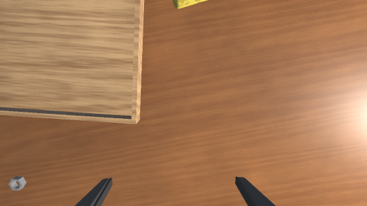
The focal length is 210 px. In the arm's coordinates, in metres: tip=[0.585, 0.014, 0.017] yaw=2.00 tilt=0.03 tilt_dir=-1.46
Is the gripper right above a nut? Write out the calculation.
Nut: pixel (15, 185)
Spot straight below the gripper: (174, 159)
Offset right in the image ≈ -0.131 m
Offset up in the image ≈ -0.022 m
Image right, in the arm's axes = (cos(yaw), sin(yaw)) = (cos(2.00), sin(2.00)) = (-0.416, 0.909)
Image up, in the arm's axes = (-sin(yaw), cos(yaw)) = (-0.909, -0.416)
Move = offset right · image right + offset up · image up = -0.131 · (-0.416, 0.909) + (-0.022) · (-0.909, -0.416) = (0.074, -0.110) m
Goal = tip + move = (0.585, 0.014) + (0.074, -0.110) = (0.659, -0.096) m
Length of the move = √(0.074² + (-0.110)²) = 0.133 m
Lined up (within 0.02 m)? 0.133 ≥ 0.02, so no
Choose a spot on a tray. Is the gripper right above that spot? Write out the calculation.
Tray: pixel (58, 56)
Spot straight below the gripper: (174, 159)
Offset right in the image ≈ -0.084 m
Offset up in the image ≈ 0.080 m
Image right, in the arm's axes = (cos(yaw), sin(yaw)) = (cos(2.00), sin(2.00)) = (-0.416, 0.909)
Image up, in the arm's axes = (-sin(yaw), cos(yaw)) = (-0.909, -0.416)
Move = offset right · image right + offset up · image up = -0.084 · (-0.416, 0.909) + 0.080 · (-0.909, -0.416) = (-0.038, -0.110) m
Goal = tip + move = (0.585, 0.014) + (-0.038, -0.110) = (0.547, -0.096) m
Length of the move = √((-0.038)² + (-0.110)²) = 0.116 m
Lined up (within 0.02 m)? 0.116 ≥ 0.02, so no
